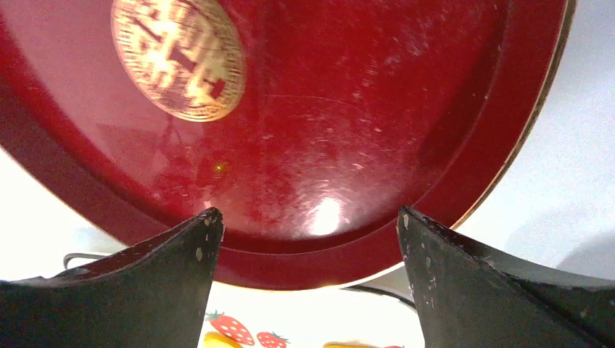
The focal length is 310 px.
> Going 10 centimetres along the direction the fingers point: short of the glossy red plate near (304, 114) still? Return a boolean.
false
